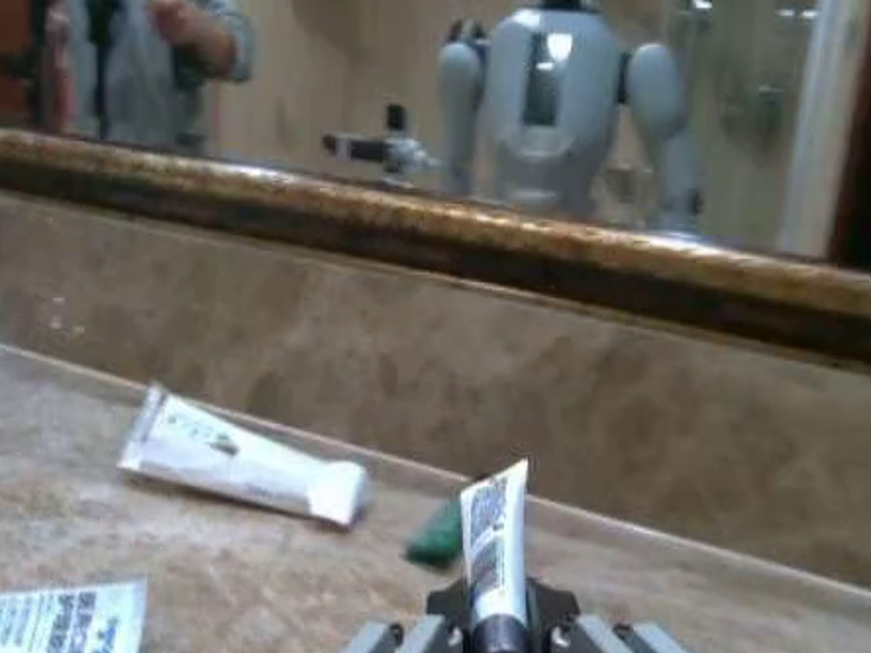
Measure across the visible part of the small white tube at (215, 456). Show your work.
True size ≈ 17.4 cm
Opposite edges: (136, 425), (358, 513)
Apparent size = √((358 - 136)² + (513 - 425)²) = 239 px
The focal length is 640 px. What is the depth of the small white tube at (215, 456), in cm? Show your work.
Depth = focal length × true size / apparent size = 640 × 17.4 / 239 = 46.6 cm
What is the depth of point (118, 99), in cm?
146.4
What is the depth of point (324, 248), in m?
0.58
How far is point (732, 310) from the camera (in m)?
0.48
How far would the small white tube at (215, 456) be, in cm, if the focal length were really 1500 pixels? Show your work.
Depth = focal length × true size / apparent size = 1500 × 17.4 / 239 = 109.2 cm
